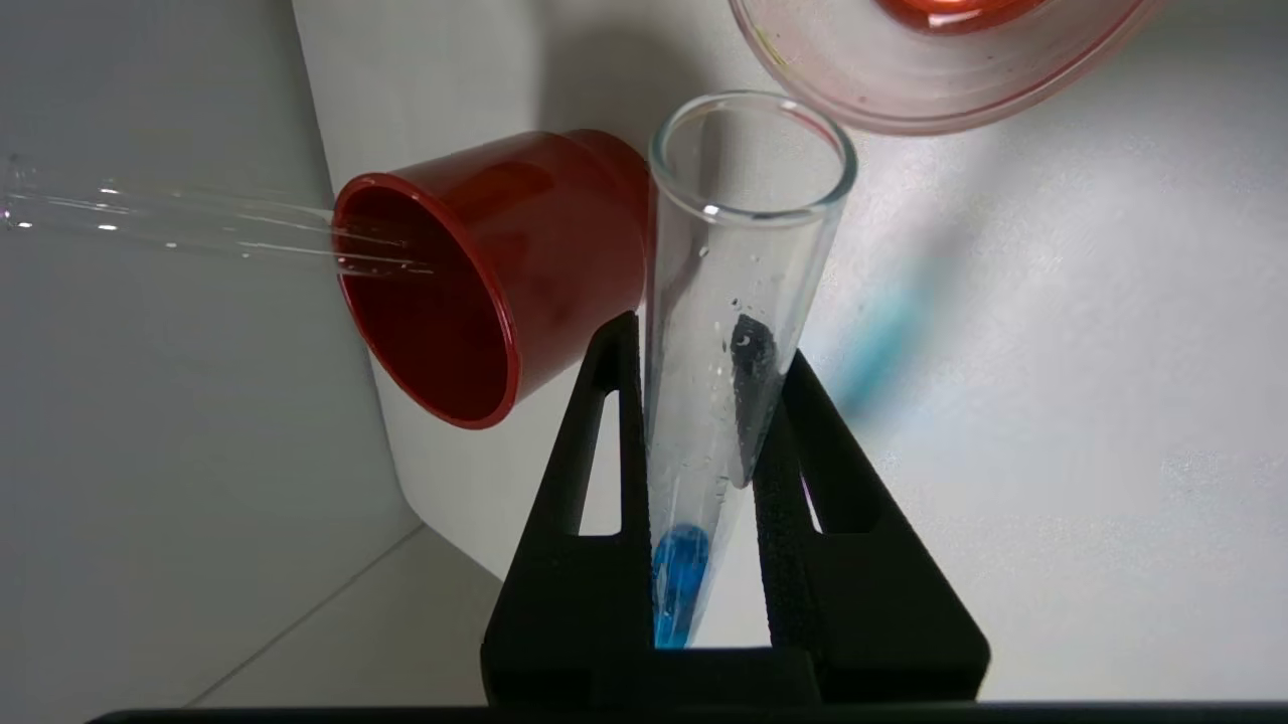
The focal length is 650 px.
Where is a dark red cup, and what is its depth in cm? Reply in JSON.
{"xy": [483, 273], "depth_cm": 16.6}
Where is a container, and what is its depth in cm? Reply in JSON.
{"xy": [936, 69], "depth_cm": 16.2}
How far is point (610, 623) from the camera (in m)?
0.070
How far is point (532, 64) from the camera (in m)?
0.241
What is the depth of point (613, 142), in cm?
22.7
